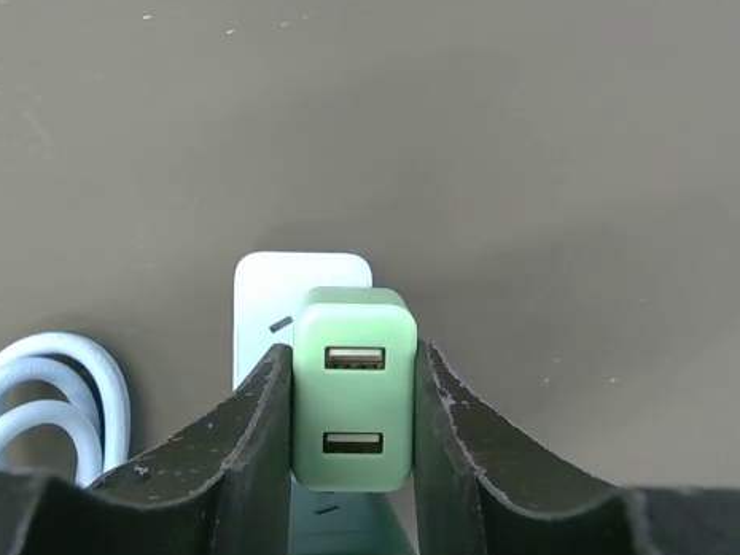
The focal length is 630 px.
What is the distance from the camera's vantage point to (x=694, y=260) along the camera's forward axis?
25.3 centimetres

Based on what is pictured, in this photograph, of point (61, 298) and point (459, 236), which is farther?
point (459, 236)

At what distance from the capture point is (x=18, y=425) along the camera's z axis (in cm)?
18.1

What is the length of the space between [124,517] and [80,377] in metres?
0.188

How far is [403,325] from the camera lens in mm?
135

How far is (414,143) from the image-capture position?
0.230 meters

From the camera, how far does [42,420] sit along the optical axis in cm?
18.6

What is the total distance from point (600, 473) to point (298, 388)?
0.545 ft

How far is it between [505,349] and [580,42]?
0.122 metres

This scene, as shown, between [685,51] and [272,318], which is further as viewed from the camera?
[685,51]

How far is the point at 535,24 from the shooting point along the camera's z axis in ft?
0.775

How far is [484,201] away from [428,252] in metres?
0.029

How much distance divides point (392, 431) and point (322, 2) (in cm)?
17.7

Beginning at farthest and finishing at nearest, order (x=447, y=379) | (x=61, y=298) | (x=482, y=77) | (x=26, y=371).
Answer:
1. (x=482, y=77)
2. (x=61, y=298)
3. (x=26, y=371)
4. (x=447, y=379)

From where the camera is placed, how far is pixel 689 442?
25.6 centimetres

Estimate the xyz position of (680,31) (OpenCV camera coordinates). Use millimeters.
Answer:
(124, -99, 247)

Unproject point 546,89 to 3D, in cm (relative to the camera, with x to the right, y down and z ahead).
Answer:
(6.8, -7.2, 23.8)

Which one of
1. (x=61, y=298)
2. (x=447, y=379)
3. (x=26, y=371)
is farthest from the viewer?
(x=61, y=298)

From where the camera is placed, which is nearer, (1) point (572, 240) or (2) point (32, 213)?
(2) point (32, 213)

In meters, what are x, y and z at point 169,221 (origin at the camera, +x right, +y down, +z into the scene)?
(-0.069, -0.019, 0.215)

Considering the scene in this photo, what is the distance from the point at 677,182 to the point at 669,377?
8.0 cm

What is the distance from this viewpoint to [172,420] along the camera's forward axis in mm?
218

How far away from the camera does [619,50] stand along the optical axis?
0.243 meters
